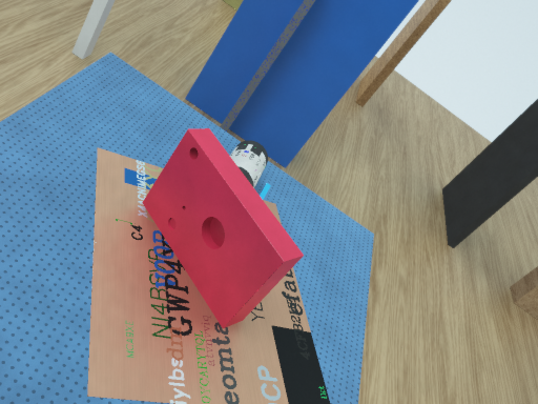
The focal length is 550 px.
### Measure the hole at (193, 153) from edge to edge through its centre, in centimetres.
About 1.5 centimetres.

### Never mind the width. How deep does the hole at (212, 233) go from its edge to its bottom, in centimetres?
About 1.4 centimetres.

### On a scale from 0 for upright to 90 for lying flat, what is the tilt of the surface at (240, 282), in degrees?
About 0°.

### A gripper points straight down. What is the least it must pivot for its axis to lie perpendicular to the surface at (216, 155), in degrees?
About 0°.

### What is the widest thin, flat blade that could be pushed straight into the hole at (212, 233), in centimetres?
About 4.0 centimetres.

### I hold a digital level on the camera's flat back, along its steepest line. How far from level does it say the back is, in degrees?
About 57°.

